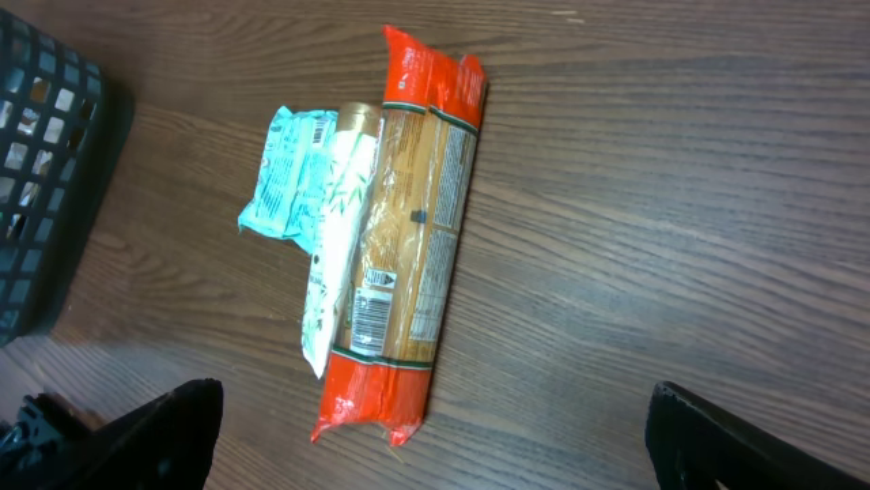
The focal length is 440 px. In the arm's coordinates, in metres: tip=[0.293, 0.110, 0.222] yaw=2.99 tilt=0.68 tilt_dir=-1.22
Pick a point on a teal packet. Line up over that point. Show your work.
Teal packet: pixel (282, 210)
Spot straight below the gripper: (554, 343)
Error right in the picture ≈ -0.222 m
Error up in the picture ≈ 0.108 m
Picture right, in the arm's axes = (cos(yaw), sin(yaw)) = (cos(2.99), sin(2.99)) = (-0.989, 0.151)
Picture up, in the arm's axes = (-sin(yaw), cos(yaw)) = (-0.151, -0.989)
Move = error right × picture right + error up × picture up = -0.222 × (-0.989, 0.151) + 0.108 × (-0.151, -0.989) = (0.203, -0.140) m
New position = tip + move = (0.293, 0.110) + (0.203, -0.140) = (0.496, -0.030) m
Distance to move = √(0.203² + (-0.140)²) = 0.247 m
Already lined up (within 0.02 m)? 0.247 ≥ 0.02, so no
